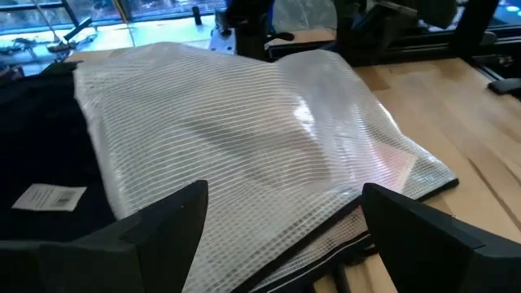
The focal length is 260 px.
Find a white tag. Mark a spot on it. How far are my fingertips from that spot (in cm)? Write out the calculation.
Where the fingertips would meet: at (287, 195), depth: about 11.0 cm
White tag: at (49, 196), depth: about 29.1 cm
Ahead = object depth - fingertip depth = 29.1 - 11.0 = 18.1 cm
Right of the fingertips: about -24.8 cm
Down from the fingertips: about 3.4 cm
Distance = sqrt(ahead^2 + right^2 + down^2) = sqrt(18.1^2 + (-24.8)^2 + 3.4^2) = 30.9 cm
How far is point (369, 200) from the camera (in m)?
0.10
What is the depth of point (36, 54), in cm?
246.0
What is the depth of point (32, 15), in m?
2.65
